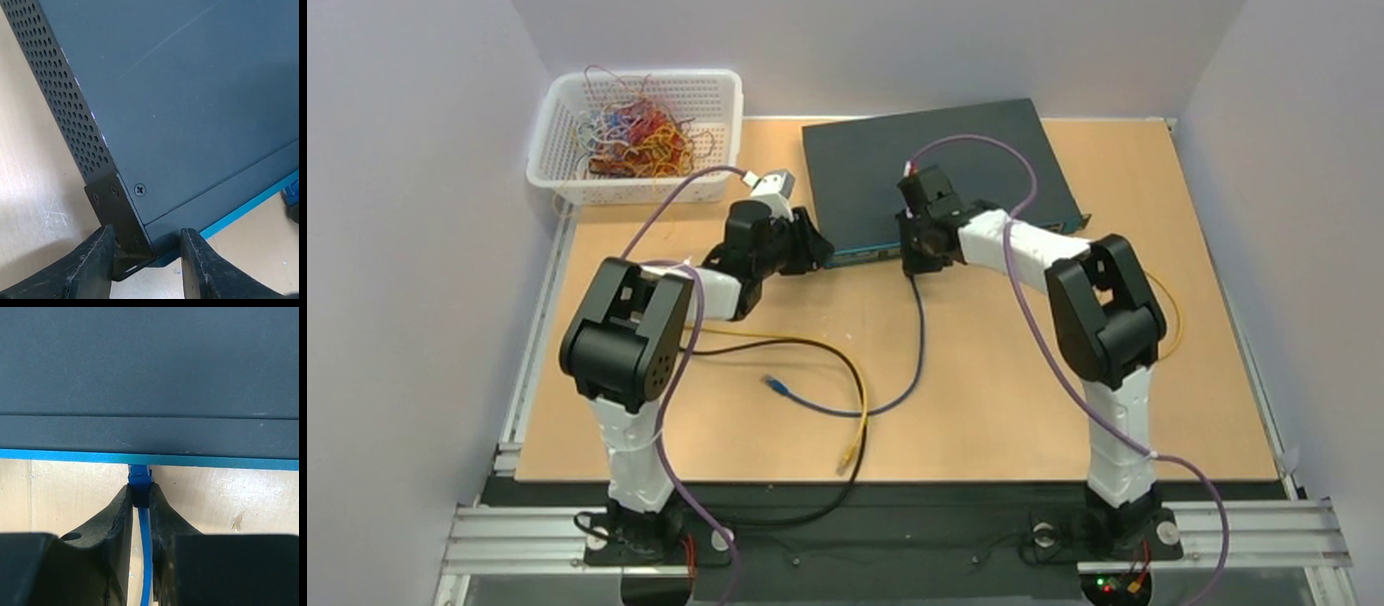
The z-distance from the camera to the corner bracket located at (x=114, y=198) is 16 cm.
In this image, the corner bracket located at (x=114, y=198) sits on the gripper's left.
